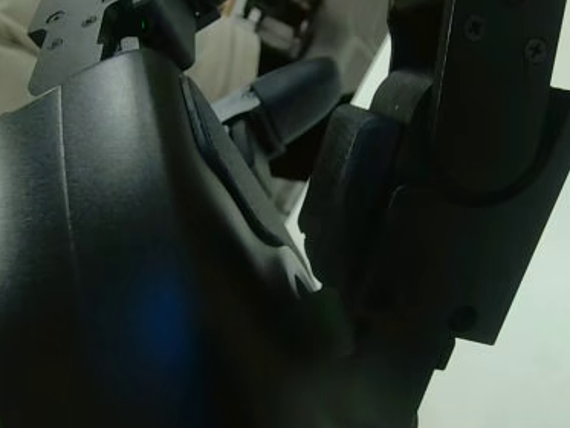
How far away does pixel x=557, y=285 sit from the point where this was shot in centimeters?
20.2cm

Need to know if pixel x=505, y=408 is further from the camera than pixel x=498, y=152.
Yes

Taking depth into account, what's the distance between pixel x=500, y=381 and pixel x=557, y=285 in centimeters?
5.3cm

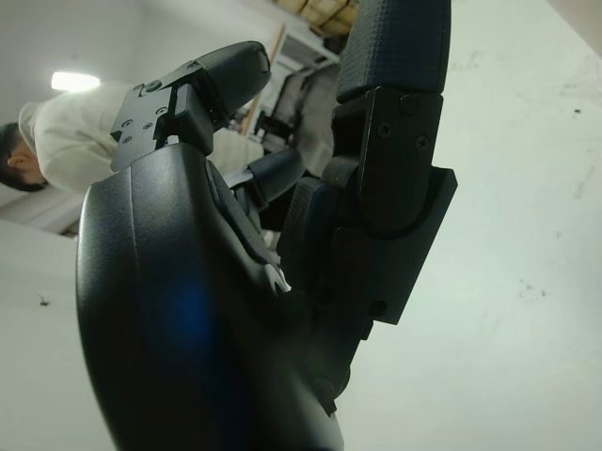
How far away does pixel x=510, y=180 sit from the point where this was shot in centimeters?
19.6cm

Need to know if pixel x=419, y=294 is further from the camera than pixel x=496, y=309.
Yes

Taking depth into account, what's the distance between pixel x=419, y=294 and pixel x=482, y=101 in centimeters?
17.6cm

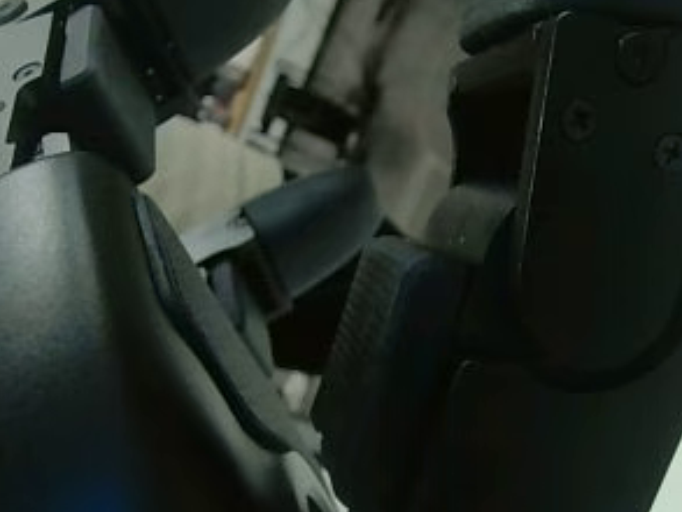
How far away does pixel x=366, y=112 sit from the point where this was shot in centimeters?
235.8cm

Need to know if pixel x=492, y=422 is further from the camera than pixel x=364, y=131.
No

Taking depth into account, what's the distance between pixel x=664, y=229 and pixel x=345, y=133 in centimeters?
222.9cm

